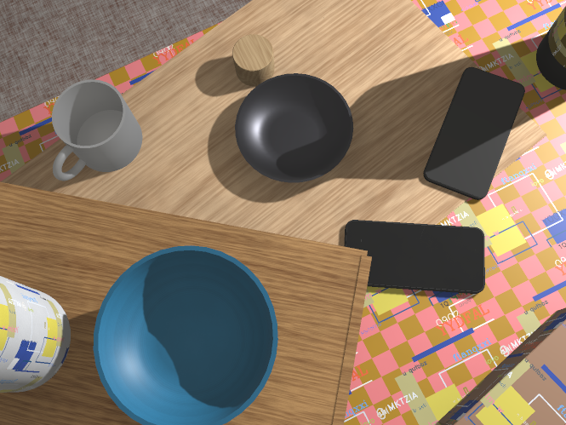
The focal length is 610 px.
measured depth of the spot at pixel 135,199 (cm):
74.6
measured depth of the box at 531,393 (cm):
60.4
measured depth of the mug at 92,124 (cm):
77.1
